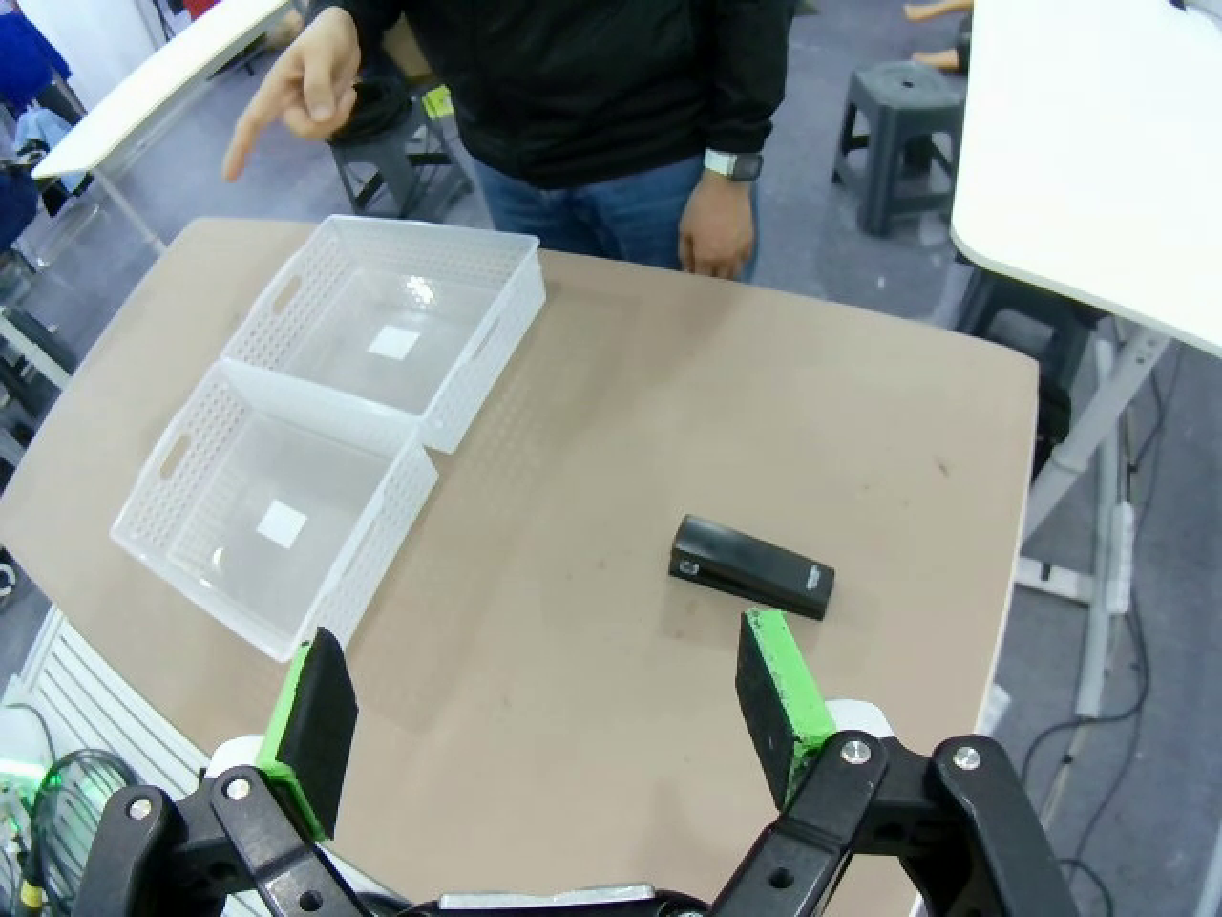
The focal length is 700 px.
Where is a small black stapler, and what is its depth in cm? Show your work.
Position in the image: (715, 554)
Endpoints: (673, 542), (829, 592)
Span in pixels = √((829 - 673)² + (592 - 542)²) = 164 px
True span ≈ 11.1 cm
Depth = focal length · true span / span in pixels = 700 · 11.1 / 164 = 47.4 cm
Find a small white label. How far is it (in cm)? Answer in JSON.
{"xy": [281, 524], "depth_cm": 59.9}
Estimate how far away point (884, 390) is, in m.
0.550
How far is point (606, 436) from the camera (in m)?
0.579
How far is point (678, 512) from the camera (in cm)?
53.3
